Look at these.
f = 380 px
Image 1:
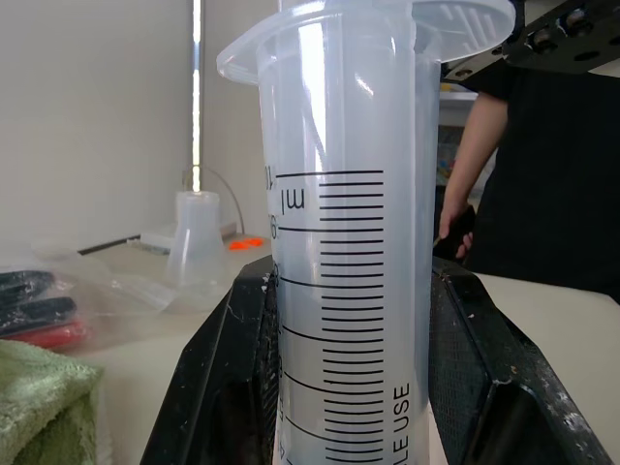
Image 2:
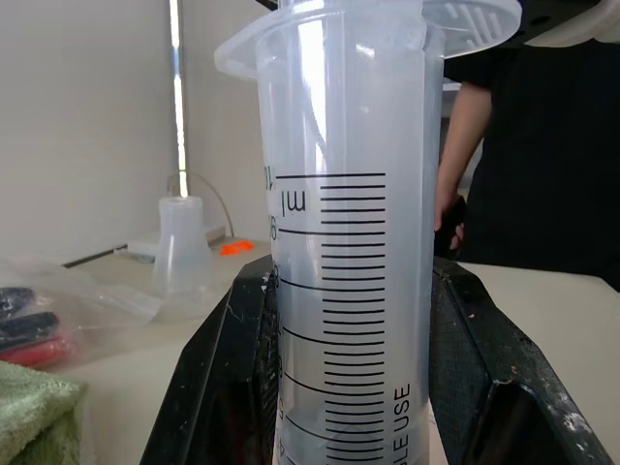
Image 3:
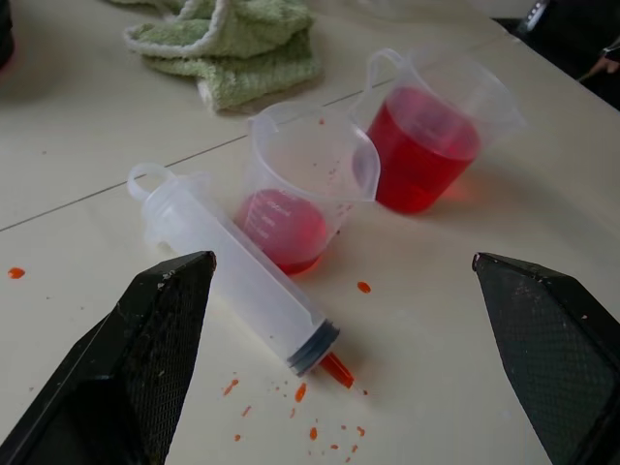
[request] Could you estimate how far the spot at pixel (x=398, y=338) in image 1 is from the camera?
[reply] 7.5 centimeters
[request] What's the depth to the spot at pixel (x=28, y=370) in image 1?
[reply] 25.8 centimeters
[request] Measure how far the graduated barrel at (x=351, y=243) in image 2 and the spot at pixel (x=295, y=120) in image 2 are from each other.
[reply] 2.6 centimeters
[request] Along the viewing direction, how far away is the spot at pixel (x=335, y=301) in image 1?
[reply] 7.4 centimeters
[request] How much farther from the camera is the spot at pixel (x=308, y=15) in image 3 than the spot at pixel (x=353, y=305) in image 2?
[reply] 33.2 centimeters
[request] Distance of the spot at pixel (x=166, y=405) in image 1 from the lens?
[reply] 5.9 centimeters
